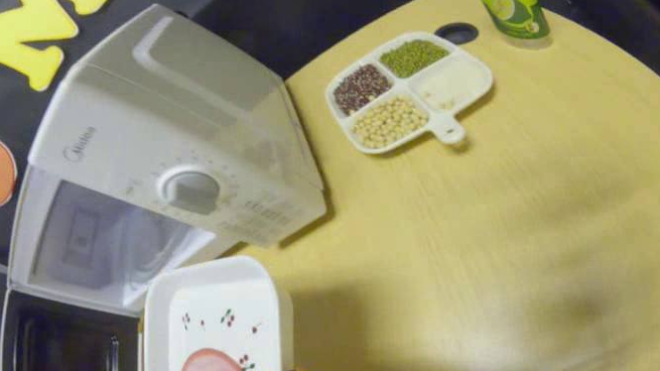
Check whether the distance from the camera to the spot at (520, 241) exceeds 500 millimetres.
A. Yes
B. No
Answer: B.
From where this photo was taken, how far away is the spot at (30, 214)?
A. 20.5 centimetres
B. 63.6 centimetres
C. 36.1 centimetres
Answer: A.
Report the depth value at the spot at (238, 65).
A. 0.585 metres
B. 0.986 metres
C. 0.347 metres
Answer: C.
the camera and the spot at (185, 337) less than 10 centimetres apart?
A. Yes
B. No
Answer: B.
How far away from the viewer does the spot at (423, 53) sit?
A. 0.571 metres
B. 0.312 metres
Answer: B.
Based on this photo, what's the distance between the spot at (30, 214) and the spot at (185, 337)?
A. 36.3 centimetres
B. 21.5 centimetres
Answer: B.
